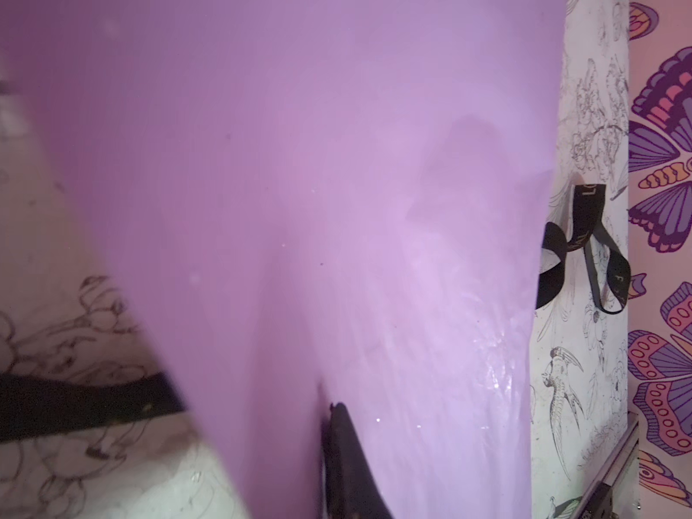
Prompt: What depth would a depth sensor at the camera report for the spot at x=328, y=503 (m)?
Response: 0.07

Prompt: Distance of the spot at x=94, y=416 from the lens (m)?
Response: 0.08

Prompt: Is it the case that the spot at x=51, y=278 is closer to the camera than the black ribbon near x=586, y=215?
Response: yes

